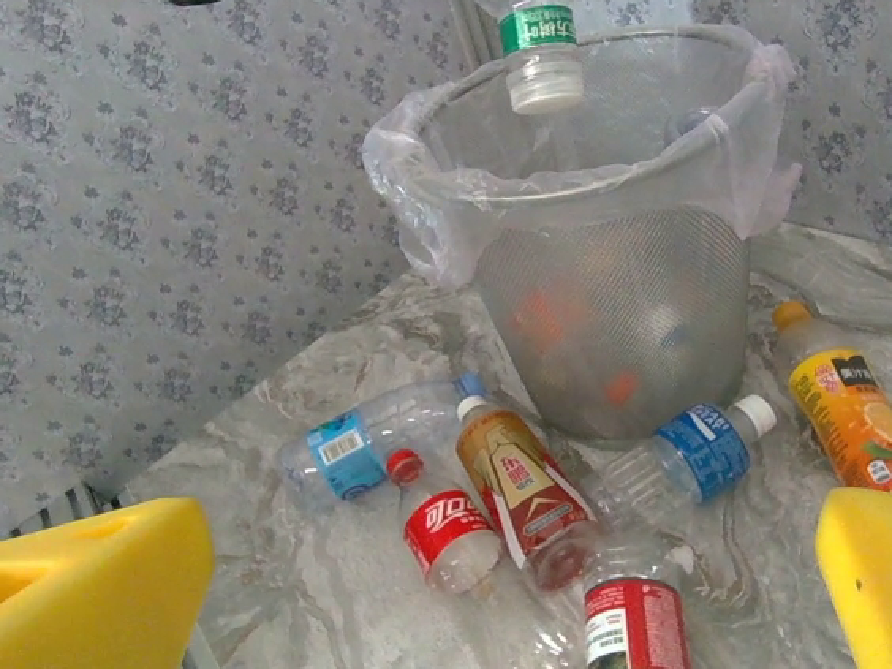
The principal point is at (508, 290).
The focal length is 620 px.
**Express the orange bottle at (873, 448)'s location in a fingertip-centered frame whose axes match the camera (x right, y down, z forward). Units: cm.**
24.6, 7.1, 32.0

**In the camera frame (x right, y down, z forward), what are the coordinates of the blue label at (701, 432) if the origin is placed at the point where the gripper's fingertips meet? Use cm.**
14.2, 7.0, 36.2

